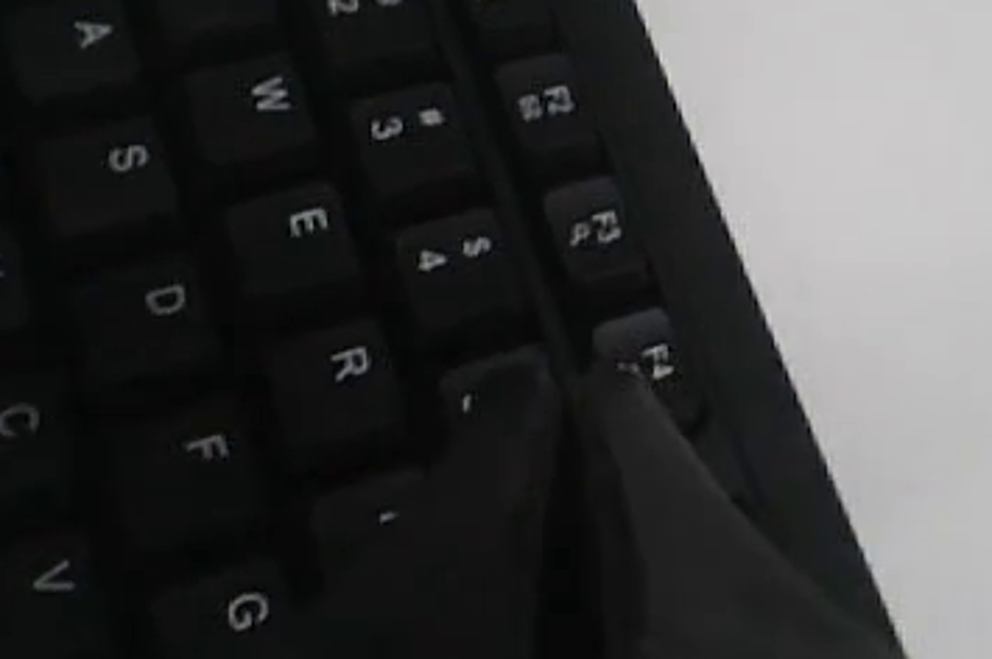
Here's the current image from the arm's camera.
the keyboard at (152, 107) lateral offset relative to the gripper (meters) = 0.052 to the left
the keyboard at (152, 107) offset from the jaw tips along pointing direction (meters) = 0.069
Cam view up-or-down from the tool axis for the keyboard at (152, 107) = up
